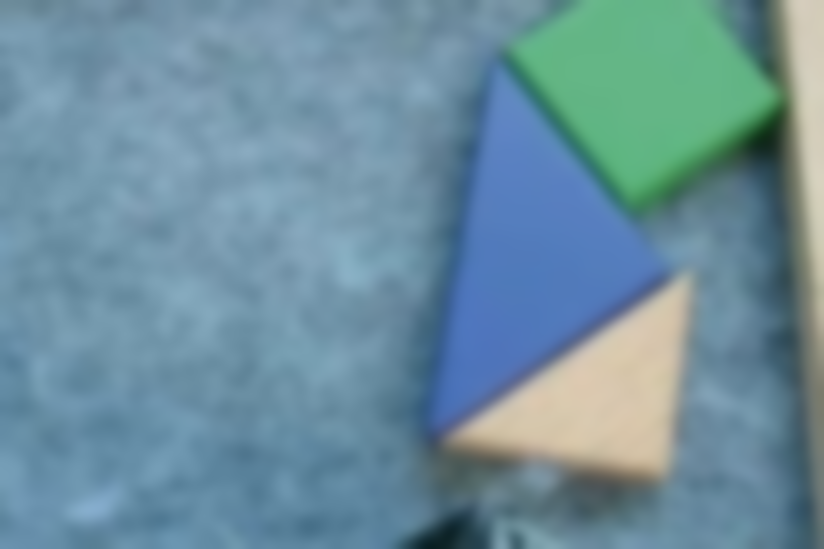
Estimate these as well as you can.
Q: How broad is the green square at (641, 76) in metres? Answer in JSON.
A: {"answer_m": 0.032}
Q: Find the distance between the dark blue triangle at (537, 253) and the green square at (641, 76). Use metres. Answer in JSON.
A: {"answer_m": 0.034}
